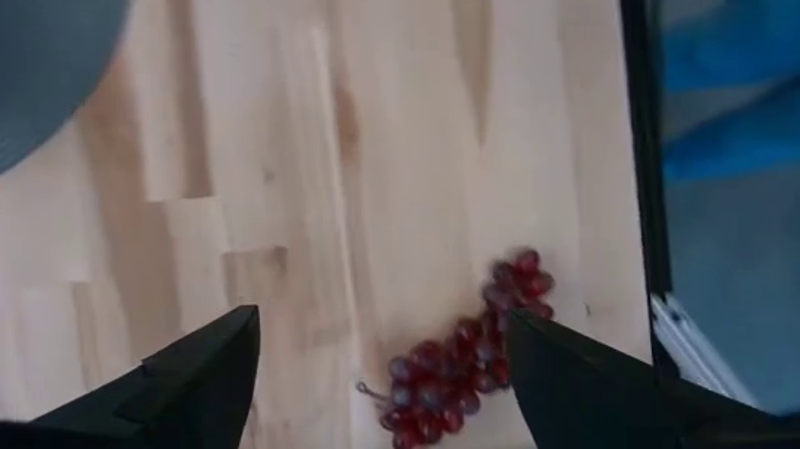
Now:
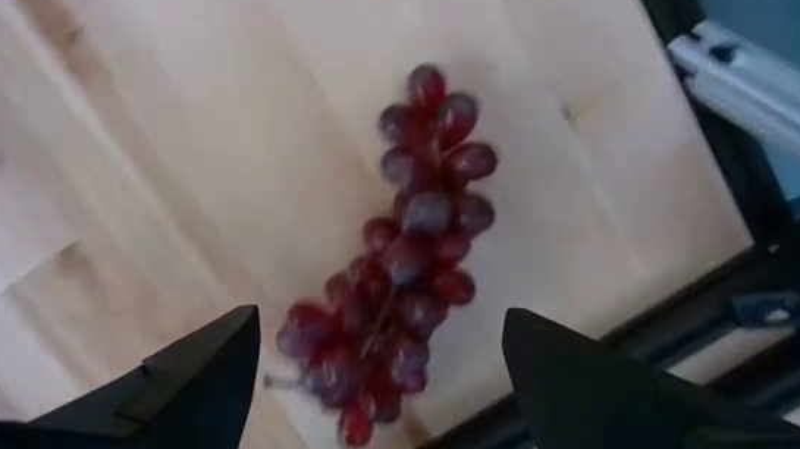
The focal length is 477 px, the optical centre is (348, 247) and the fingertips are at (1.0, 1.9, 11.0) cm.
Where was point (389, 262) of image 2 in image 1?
[476, 346]
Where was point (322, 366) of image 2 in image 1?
[417, 389]
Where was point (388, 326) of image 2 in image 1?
[455, 383]
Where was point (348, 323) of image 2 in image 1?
[439, 371]
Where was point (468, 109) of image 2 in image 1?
[550, 285]
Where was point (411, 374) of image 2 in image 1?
[461, 418]
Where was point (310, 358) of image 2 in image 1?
[409, 381]
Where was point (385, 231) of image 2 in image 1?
[470, 326]
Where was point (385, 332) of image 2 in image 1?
[453, 386]
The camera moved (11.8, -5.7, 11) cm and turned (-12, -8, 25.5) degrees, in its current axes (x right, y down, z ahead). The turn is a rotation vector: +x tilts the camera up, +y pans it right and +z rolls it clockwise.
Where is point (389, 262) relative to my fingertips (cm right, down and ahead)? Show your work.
Match in image 1: (476, 346)
Lens distortion: small
Without the rotation = (476, 346) rotated by (12, 8, -25.5) degrees = (557, 168)
Shift in x = 557 - 389 = 168 px
Pixels from centre = 557 - 348 = 209 px
Depth = (focal length × move right - pixels from centre × move ahead) / shift = (477 × 11.8 - 209 × 11) / 168 = (5628.6 - 2299) / 168 = 3329.6 / 168 = 19.8 cm
Right of the camera = (x - centre x) × depth / focal length = (389 - 348) × 19.8 / 477 = 1.7 cm
Down from the camera = (y - centre y) × depth / focal length = (262 - 247) × 19.8 / 477 = 0.6 cm
From the fingertips = (right, down, depth) - fingertips = (1.7, 0.6, 19.8) - (1.0, 1.9, 11.0) = (0.7, -1.3, 8.8) cm
Would closing now pinch that exact spot? no
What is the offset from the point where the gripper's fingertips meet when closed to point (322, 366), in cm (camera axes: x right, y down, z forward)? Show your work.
Match in image 1: (417, 389)
Lens distortion: small
Without the rotation = (417, 389) rotated by (12, 8, -25.5) degrees = (515, 234)
Shift in x = 515 - 322 = 193 px
Pixels from centre = 515 - 348 = 167 px
Depth = (focal length × move right - pixels from centre × move ahead) / shift = (477 × 11.8 - 167 × 11) / 193 = (5628.6 - 1837) / 193 = 3791.6 / 193 = 19.6 cm
Right of the camera = (x - centre x) × depth / focal length = (322 - 348) × 19.6 / 477 = -1.1 cm
Down from the camera = (y - centre y) × depth / focal length = (366 - 247) × 19.6 / 477 = 4.9 cm
From the fingertips = (right, down, depth) - fingertips = (-1.1, 4.9, 19.6) - (1.0, 1.9, 11.0) = (-2.1, 3.0, 8.6) cm
Would closing now pinch that exact spot? no
